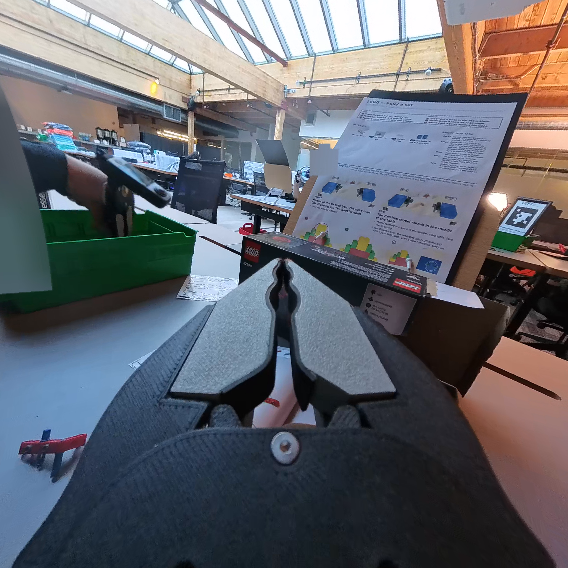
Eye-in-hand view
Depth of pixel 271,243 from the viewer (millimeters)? 354
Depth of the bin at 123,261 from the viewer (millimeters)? 403
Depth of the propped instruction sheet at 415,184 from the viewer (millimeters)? 421
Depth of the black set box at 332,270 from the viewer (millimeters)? 306
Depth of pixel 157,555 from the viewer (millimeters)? 37
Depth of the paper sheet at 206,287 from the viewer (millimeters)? 495
